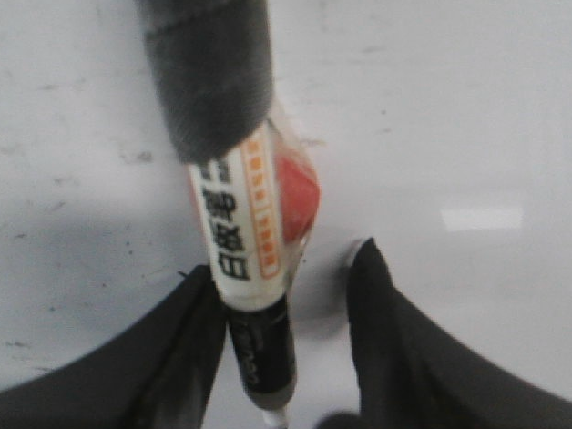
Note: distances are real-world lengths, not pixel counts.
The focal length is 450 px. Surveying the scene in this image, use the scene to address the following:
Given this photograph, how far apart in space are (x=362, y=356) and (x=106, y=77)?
0.09 metres

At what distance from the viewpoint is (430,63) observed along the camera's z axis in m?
0.09

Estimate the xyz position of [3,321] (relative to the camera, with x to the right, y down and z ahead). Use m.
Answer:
(-0.086, 0.033, 0.139)

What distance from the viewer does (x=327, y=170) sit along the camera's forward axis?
0.358 feet

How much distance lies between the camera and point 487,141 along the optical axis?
0.344ft

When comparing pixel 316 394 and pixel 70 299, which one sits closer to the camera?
pixel 70 299

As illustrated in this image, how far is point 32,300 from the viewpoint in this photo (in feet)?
0.44

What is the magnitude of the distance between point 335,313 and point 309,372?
0.03 meters

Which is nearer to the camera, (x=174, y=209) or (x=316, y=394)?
(x=174, y=209)

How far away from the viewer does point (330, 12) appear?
0.288ft

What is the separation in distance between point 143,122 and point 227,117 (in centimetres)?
3.7

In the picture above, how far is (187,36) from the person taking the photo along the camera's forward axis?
0.07 meters

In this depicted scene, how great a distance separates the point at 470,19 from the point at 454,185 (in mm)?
40

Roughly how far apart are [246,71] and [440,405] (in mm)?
60

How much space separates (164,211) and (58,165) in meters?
0.03

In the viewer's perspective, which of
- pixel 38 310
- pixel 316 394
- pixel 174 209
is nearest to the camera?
pixel 174 209

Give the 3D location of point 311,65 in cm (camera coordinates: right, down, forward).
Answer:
(0.6, -3.2, 9.4)

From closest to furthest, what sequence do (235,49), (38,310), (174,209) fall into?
1. (235,49)
2. (174,209)
3. (38,310)

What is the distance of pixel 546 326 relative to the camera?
0.14m

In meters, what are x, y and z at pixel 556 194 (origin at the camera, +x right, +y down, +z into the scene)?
(0.068, -0.005, 0.114)

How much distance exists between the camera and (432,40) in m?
0.09

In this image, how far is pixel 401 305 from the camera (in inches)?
3.84

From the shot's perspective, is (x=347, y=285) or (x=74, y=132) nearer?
(x=74, y=132)
